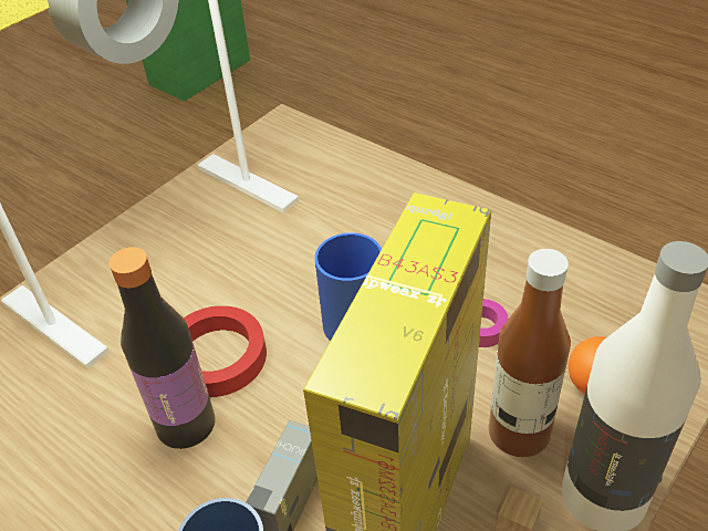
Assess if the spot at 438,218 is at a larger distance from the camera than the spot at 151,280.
no
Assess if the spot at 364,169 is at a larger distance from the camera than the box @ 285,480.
yes
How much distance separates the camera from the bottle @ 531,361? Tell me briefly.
Approximately 651 mm.
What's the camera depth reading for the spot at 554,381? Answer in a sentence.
It's 672 mm away.
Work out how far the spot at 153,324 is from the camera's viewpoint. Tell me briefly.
Depth: 665 mm.
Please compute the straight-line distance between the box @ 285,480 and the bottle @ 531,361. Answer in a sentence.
It's about 230 mm.
